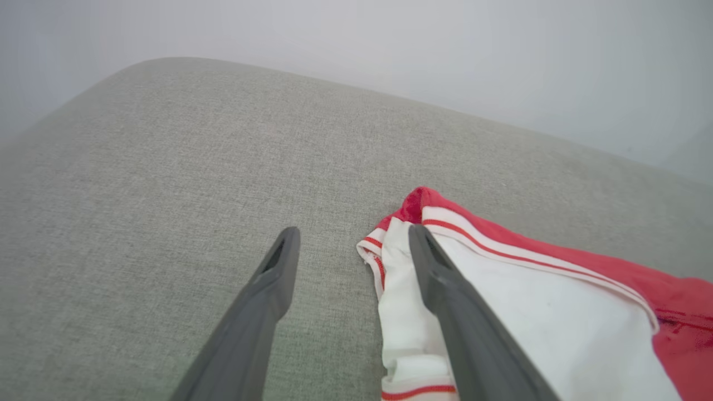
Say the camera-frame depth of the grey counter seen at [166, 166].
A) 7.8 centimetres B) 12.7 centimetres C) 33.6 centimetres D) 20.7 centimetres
D
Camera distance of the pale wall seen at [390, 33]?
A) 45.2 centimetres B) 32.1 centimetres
A
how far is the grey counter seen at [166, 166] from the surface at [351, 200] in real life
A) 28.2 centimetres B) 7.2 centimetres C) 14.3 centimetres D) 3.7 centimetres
C
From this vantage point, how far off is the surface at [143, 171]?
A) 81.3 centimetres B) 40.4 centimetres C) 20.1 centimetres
C
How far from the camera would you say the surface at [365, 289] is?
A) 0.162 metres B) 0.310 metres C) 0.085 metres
A
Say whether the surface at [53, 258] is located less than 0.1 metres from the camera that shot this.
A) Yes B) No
B
